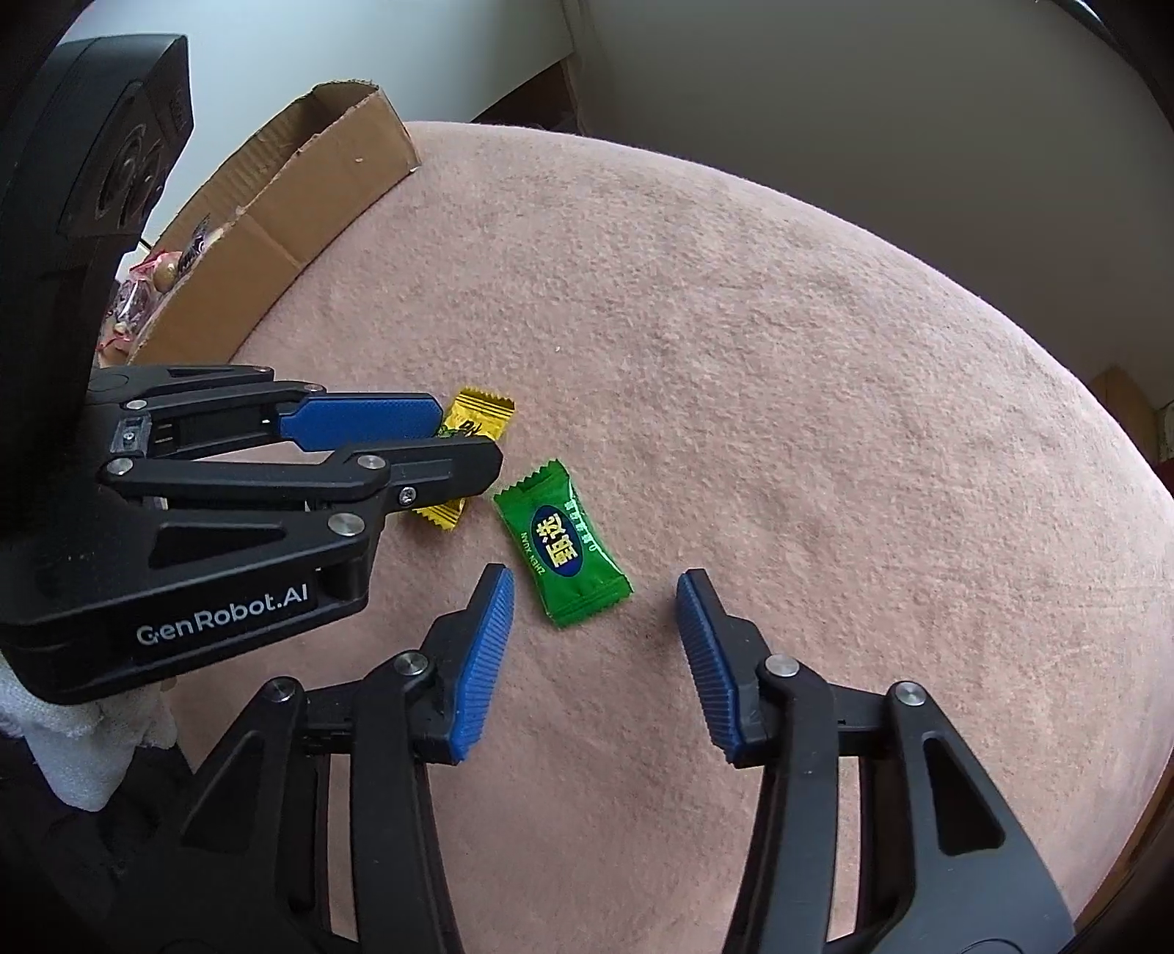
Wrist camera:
> Move the cardboard box near [336, 147], not the camera: which way, horizontally, gets it centred in the image?
Right
> Is the gripper opening of 5 cm too narrow to fit around the green candy? (yes/no)
No
> Which side of the image would the green candy move toward on its way to the cardboard box near [336, 147], the left or the right?
Left
